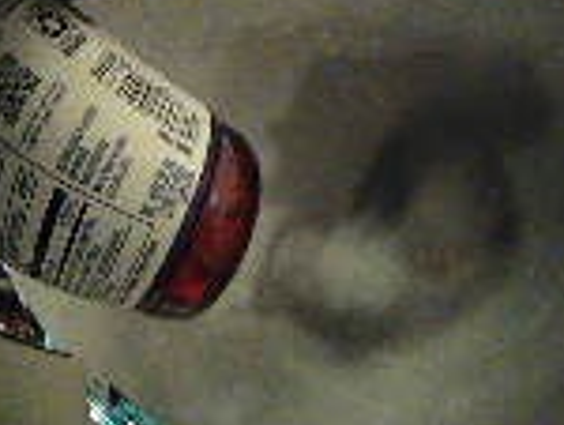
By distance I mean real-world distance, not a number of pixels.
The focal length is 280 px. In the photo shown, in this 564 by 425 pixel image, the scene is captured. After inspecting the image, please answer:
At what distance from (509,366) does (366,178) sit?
18.2 cm

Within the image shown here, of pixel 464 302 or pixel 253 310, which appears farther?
pixel 253 310

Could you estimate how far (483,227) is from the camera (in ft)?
0.556

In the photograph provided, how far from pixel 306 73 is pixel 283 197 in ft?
0.343

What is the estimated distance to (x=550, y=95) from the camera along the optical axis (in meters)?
0.144

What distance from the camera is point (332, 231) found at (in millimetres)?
208

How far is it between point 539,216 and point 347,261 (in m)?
0.148

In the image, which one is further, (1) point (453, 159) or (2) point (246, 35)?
(2) point (246, 35)

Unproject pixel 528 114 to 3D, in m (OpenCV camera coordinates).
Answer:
(0.184, -0.068, 0.152)

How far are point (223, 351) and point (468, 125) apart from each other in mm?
265

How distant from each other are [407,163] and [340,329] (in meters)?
0.132

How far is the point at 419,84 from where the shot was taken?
18.7cm

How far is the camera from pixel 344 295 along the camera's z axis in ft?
0.670

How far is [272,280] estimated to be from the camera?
223mm

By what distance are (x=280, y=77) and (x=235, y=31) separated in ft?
0.261

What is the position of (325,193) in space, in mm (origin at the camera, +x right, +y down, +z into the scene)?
(32, -14, 211)

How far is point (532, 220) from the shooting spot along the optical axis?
6.12 inches

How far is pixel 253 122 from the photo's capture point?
23.4cm

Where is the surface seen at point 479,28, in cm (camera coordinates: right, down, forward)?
(16.0, -15.4, 16.6)

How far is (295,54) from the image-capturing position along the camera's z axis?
0.225 metres
